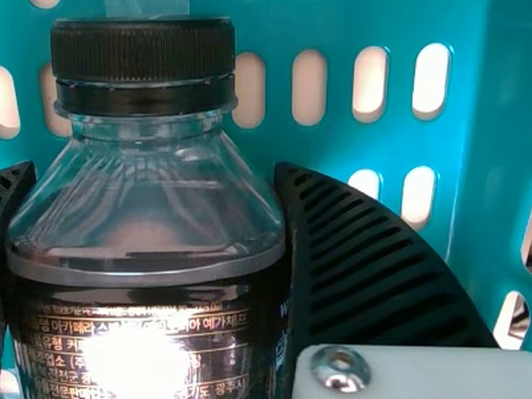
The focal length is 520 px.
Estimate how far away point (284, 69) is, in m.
0.152
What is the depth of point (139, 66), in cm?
9.9
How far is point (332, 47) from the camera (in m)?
0.149
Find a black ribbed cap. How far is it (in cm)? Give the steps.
Pixel: (165, 66)
Endpoints: (53, 69), (232, 64)
Span in pixels = √((232 - 53)² + (69 - 64)²) = 179 px
Physical span ≈ 3.7 cm
Depth = focal length × physical span / span in pixels = 520 × 3.7 / 179 = 10.7 cm
